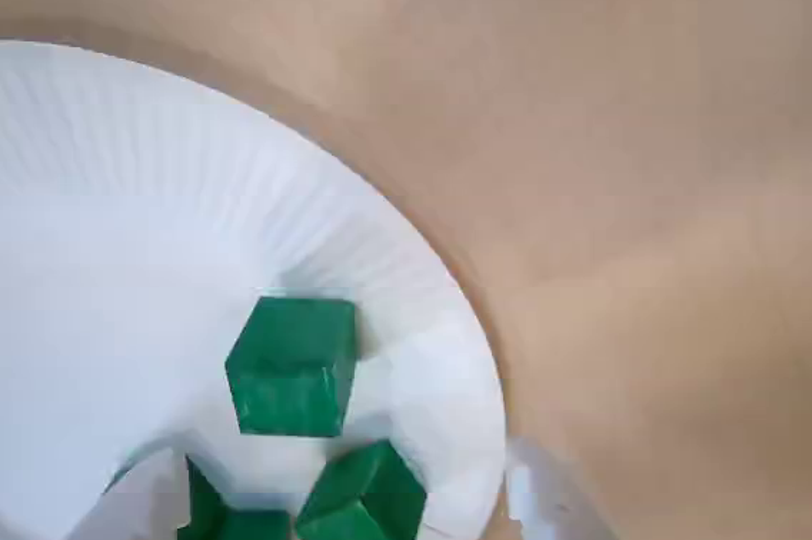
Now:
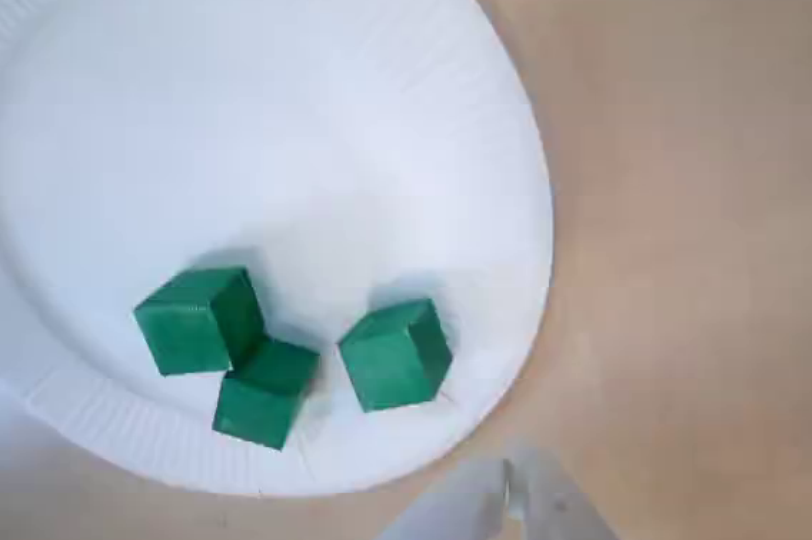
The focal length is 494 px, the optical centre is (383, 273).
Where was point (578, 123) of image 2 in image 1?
[508, 215]
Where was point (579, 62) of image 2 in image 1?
[494, 156]
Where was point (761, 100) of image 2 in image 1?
[693, 156]
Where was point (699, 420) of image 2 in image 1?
[703, 469]
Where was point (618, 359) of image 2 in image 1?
[607, 428]
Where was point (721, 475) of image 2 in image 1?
[736, 514]
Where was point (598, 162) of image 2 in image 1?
[538, 248]
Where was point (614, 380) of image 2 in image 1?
[608, 448]
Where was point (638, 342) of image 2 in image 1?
[623, 409]
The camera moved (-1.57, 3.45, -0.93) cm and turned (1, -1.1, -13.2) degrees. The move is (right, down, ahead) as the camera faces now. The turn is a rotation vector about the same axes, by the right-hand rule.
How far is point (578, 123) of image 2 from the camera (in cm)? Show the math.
Match in image 1: (508, 215)
Lens distortion: small
Corrected for the turn = (508, 215) rotated by (-1, 1.1, 13.2) degrees = (527, 255)
Shift in y = 255 - 123 = 132 px
Pixels from centre = 255 - 273 = -18 px
Depth = (focal length * move down - pixels from centre * move ahead) / shift = (494 * 3.45 - (-18) * (-0.93)) / 132 = (1704.3 - 16.74) / 132 = 1687.56 / 132 = 12.8 cm
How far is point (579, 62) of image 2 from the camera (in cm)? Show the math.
Match in image 1: (494, 156)
Lens distortion: small
Corrected for the turn = (494, 156) rotated by (-1, 1.1, 13.2) degrees = (526, 194)
Shift in y = 194 - 62 = 132 px
Pixels from centre = 194 - 273 = -79 px
Depth = (focal length * move down - pixels from centre * move ahead) / shift = (494 * 3.45 - (-79) * (-0.93)) / 132 = (1704.3 - 73.47) / 132 = 1630.83 / 132 = 12.4 cm
